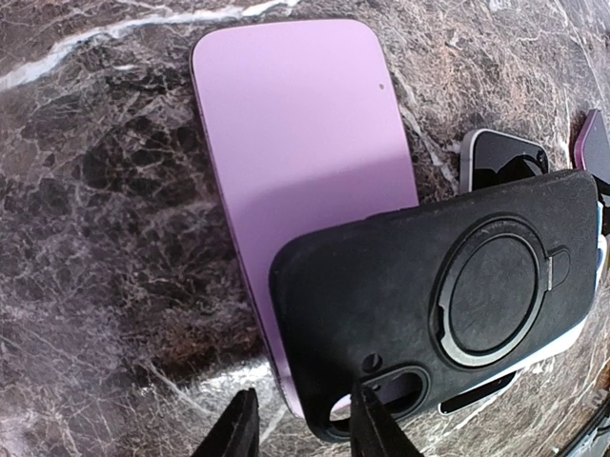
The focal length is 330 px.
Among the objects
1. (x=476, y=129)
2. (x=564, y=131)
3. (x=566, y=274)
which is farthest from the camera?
(x=564, y=131)

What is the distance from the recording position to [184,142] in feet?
0.318

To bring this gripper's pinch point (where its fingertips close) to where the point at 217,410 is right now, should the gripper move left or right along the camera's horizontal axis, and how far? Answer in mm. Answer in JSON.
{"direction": "left", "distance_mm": 33}

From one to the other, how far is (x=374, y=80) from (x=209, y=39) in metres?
0.059

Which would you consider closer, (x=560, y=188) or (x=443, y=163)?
(x=560, y=188)

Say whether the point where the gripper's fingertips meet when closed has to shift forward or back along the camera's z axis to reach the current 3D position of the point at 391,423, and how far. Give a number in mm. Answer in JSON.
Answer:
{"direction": "back", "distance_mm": 25}

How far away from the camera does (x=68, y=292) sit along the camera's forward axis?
89mm

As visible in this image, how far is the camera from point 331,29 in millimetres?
101

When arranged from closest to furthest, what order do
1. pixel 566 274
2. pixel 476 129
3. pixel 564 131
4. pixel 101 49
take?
pixel 101 49, pixel 566 274, pixel 476 129, pixel 564 131

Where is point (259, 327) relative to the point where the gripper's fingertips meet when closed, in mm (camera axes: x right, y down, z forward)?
(-16, -19, 19)

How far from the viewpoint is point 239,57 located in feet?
0.304

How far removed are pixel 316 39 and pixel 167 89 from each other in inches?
2.09

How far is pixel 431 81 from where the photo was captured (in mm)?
125

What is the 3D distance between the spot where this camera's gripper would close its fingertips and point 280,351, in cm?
2.1

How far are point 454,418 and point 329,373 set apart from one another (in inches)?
5.05

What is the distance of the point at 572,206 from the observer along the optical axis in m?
0.102

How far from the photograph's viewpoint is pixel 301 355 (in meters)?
0.088

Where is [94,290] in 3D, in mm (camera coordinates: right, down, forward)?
(-67, 20, 92)

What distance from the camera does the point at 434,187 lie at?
5.11 inches

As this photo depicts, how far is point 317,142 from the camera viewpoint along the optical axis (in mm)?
104

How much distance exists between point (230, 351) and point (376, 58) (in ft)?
0.391

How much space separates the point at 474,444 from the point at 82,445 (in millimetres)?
235

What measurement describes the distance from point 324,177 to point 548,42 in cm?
21.2

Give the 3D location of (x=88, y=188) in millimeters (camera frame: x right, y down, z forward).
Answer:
(-66, -13, 88)

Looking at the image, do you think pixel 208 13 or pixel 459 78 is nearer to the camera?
pixel 208 13

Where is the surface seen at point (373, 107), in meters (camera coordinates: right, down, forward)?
(0.027, -0.044, 0.109)
